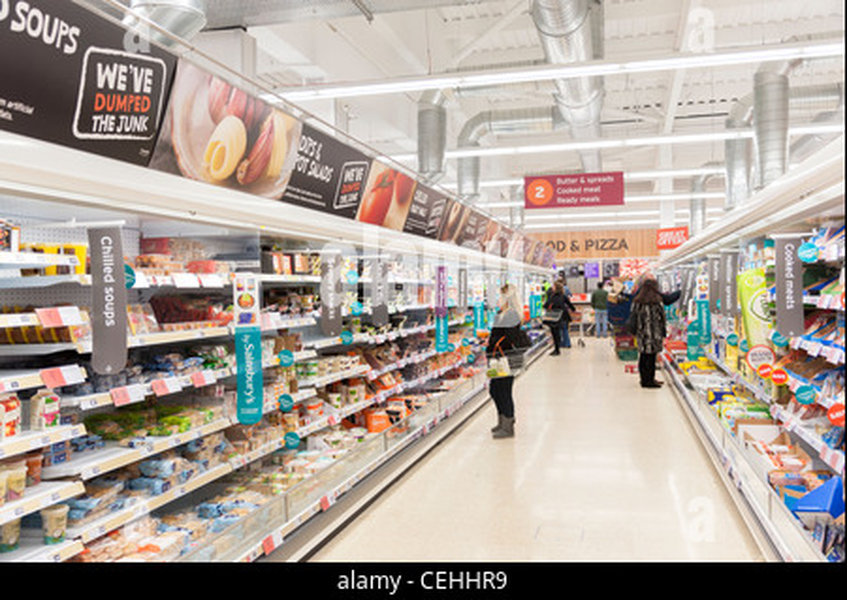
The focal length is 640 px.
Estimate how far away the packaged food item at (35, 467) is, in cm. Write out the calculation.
Edges: (34, 452), (35, 484)
Actual span ≈ 12.7 cm
Span in the image = √((35 - 34)² + (484 - 452)²) = 32 px
Distance = focal length · actual span / span in the image = 640 · 12.7 / 32 = 254.0 cm
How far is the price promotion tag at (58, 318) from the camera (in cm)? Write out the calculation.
Edges: (37, 318), (81, 315)
Actual span ≈ 17.1 cm
Span in the image = √((81 - 37)² + (318 - 315)²) = 44 px
Distance = focal length · actual span / span in the image = 640 · 17.1 / 44 = 248.7 cm
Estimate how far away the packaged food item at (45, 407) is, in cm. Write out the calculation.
Edges: (44, 389), (44, 429)
Actual span ≈ 15.8 cm
Span in the image = 429 - 389 = 40 px
Distance = focal length · actual span / span in the image = 640 · 15.8 / 40 = 252.8 cm
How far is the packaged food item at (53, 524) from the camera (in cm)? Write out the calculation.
Edges: (55, 505), (55, 543)
Actual span ≈ 15.1 cm
Span in the image = 543 - 505 = 38 px
Distance = focal length · actual span / span in the image = 640 · 15.1 / 38 = 254.3 cm
